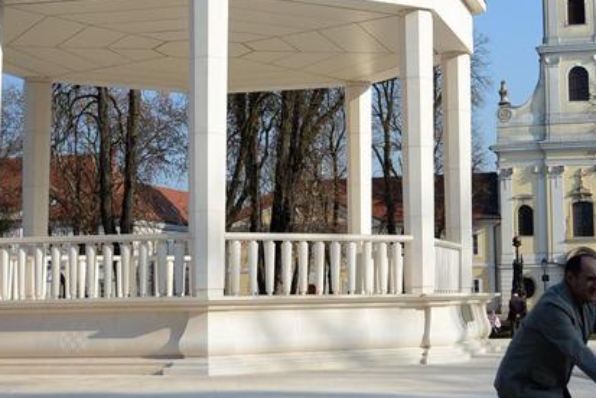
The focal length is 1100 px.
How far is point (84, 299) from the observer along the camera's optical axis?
1590 cm

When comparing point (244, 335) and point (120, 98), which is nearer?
point (244, 335)

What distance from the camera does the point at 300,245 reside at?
1667 cm

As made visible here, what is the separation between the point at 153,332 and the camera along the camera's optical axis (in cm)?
1568

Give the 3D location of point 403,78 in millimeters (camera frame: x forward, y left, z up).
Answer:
(17768, -1708, 1957)

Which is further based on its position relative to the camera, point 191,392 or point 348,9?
point 348,9

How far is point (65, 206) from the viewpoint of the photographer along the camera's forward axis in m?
52.6

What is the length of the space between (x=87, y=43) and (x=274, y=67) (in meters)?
4.18

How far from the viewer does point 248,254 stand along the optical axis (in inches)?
638

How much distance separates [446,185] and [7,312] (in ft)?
24.5

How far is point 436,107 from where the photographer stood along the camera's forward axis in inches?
1523

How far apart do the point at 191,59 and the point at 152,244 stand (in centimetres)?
278

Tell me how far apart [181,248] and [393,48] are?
6657mm

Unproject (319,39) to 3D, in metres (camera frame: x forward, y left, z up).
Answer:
(19.92, -0.39, 2.89)

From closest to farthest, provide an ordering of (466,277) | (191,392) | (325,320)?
1. (191,392)
2. (325,320)
3. (466,277)

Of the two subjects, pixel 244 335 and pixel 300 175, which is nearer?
pixel 244 335

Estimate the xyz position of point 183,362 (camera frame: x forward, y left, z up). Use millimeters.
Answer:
(15363, 1539, -2230)

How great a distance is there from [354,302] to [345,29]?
512 cm

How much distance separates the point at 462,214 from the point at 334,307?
384cm

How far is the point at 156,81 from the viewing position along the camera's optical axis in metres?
24.4

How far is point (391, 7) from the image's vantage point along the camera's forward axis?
17283mm

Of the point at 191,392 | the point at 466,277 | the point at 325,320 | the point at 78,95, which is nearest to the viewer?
the point at 191,392

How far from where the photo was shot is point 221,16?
15946mm
